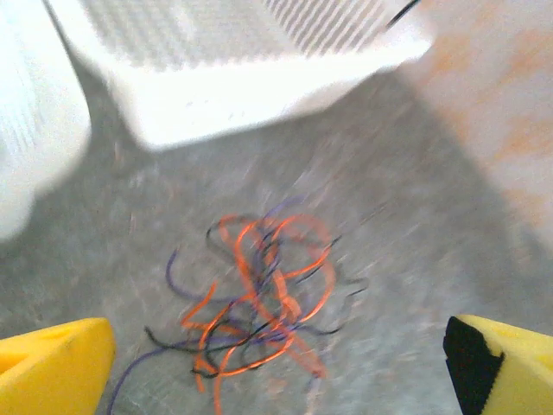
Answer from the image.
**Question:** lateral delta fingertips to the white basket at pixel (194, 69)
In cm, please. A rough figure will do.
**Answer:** Around 4 cm to the left.

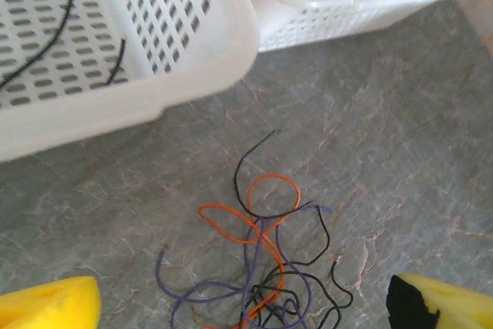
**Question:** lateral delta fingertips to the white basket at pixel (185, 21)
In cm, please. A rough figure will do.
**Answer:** Around 3 cm to the left.

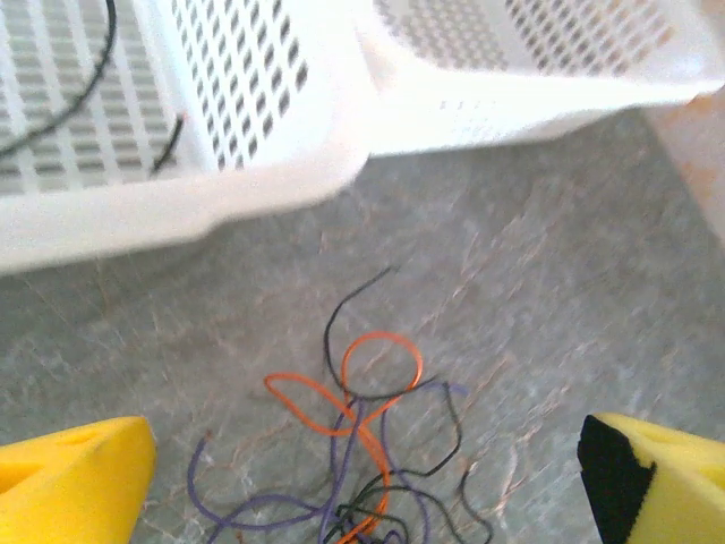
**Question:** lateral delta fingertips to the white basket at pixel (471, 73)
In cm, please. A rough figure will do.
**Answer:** Around 4 cm to the right.

